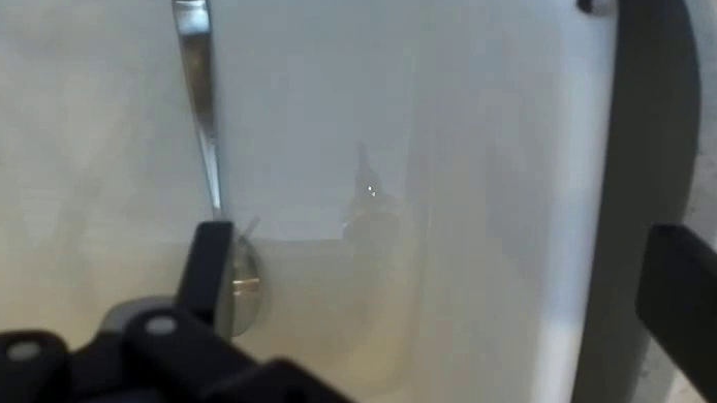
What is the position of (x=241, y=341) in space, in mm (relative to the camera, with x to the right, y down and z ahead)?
(-72, 85, 463)

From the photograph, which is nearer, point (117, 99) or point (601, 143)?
point (601, 143)

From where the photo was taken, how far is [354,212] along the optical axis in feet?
1.376

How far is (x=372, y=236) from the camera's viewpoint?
0.427 m

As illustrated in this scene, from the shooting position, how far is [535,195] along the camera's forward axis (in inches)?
9.47

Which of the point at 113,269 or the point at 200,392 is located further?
the point at 113,269

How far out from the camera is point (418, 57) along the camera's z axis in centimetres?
36.9

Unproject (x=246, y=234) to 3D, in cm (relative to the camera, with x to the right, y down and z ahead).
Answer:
(-6.4, 1.8, 42.7)

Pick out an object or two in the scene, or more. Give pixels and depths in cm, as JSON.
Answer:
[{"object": "spoon", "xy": [198, 91], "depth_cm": 37.7}]

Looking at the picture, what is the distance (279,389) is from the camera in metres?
0.092

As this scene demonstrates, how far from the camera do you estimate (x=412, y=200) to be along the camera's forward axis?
0.409 meters

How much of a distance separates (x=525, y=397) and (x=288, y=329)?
0.214 metres

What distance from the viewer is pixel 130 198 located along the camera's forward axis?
1.354 ft

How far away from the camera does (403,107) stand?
385mm

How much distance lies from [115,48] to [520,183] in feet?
0.712

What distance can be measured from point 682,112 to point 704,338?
71mm

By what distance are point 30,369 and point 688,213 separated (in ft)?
0.549

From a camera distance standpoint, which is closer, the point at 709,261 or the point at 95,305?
the point at 709,261
